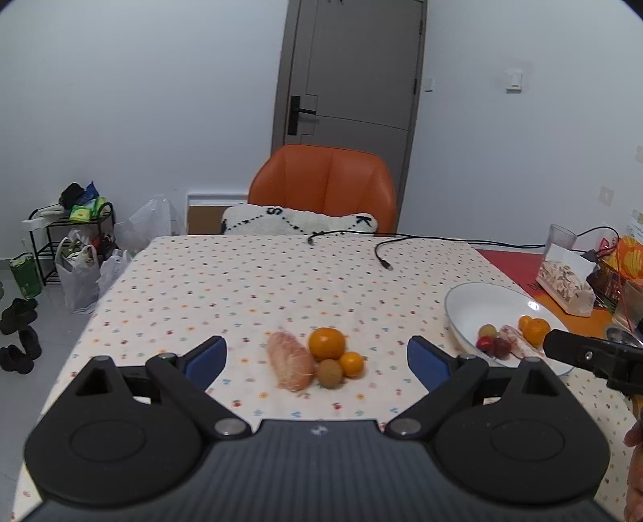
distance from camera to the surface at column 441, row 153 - 145.9 centimeters
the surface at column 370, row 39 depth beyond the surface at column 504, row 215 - 32.5 centimeters
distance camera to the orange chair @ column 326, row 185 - 97.4 centimeters
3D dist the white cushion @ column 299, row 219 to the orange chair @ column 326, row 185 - 17.9 centimeters
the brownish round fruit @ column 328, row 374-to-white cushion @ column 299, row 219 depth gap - 62.5 centimeters
